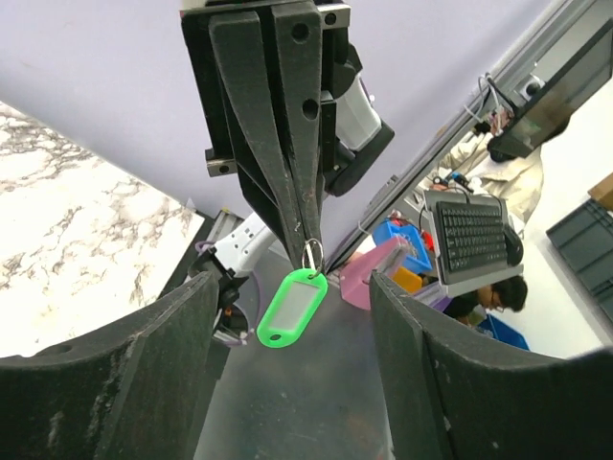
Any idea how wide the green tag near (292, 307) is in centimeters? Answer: 2.1 cm.
